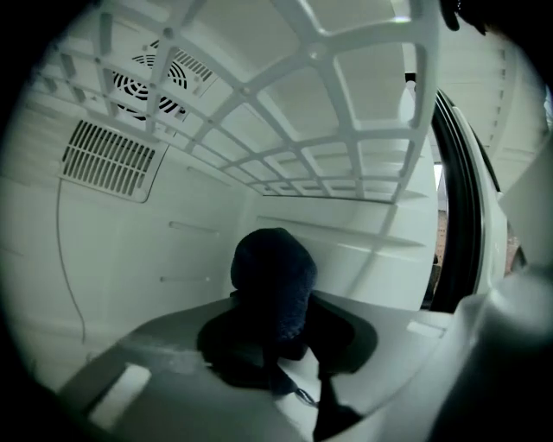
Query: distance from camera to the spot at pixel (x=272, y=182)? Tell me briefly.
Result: The range from the camera to the spot at pixel (x=272, y=182) is 4.8 inches.
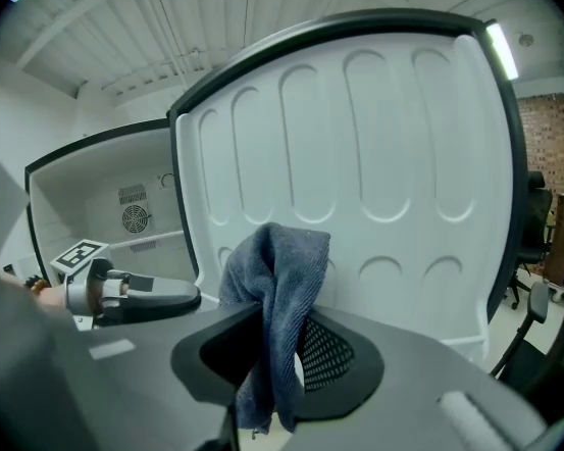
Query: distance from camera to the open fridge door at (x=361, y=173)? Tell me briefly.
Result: The range from the camera to the open fridge door at (x=361, y=173) is 4.4 inches.
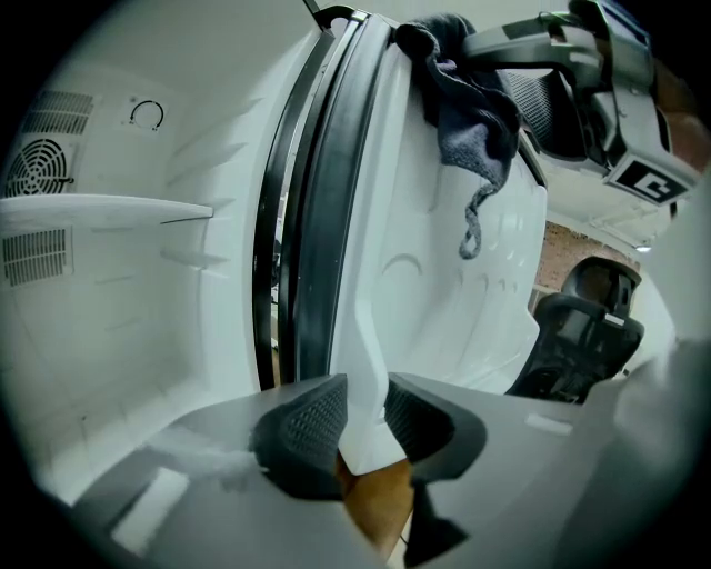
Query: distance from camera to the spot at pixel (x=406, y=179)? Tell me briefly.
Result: The range from the camera to the spot at pixel (x=406, y=179) is 4.2 inches.
